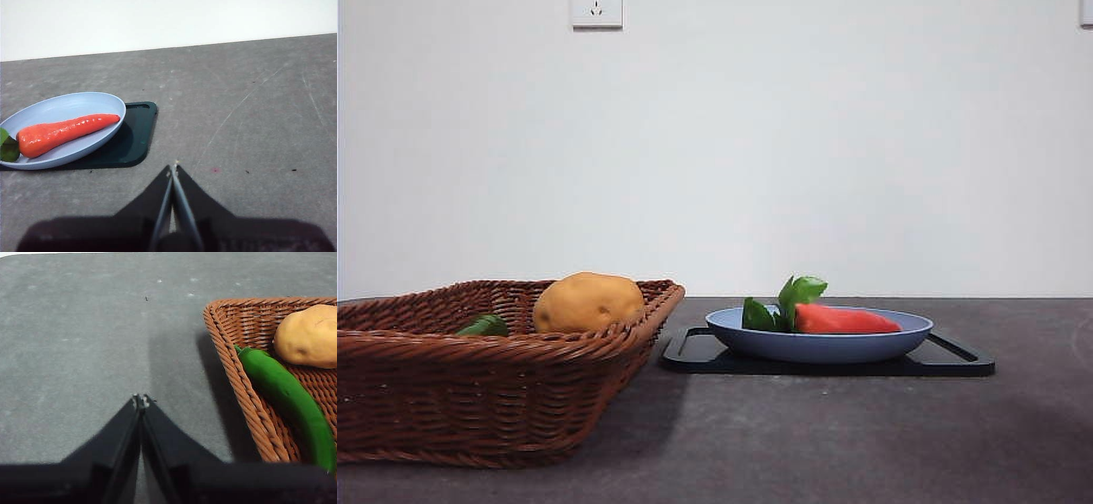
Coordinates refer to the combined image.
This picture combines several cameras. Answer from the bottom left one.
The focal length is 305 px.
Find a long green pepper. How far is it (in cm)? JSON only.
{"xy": [286, 397], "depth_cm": 25.4}
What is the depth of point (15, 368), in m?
0.36
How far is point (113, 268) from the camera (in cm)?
65.2
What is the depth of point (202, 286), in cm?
56.4
